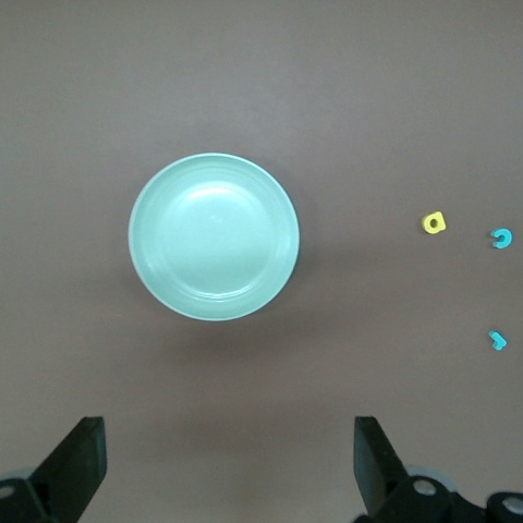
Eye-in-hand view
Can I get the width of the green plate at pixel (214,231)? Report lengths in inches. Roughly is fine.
Approximately 8 in.

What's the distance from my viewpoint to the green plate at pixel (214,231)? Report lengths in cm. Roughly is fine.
Approximately 51 cm.

